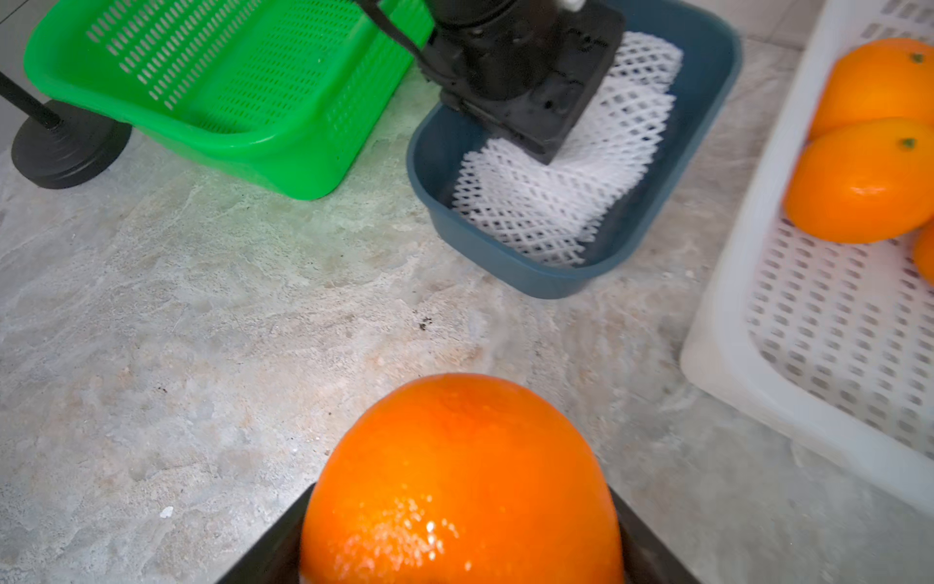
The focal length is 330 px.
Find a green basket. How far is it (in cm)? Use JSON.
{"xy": [258, 83], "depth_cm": 37.1}
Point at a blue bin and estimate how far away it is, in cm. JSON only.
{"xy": [449, 135], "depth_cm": 25.2}
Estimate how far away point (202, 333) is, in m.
0.279
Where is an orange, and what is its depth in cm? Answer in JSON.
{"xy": [462, 489], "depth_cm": 6.1}
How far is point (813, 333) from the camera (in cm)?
22.4
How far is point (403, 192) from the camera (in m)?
0.304
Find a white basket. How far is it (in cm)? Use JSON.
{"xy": [809, 345], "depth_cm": 22.2}
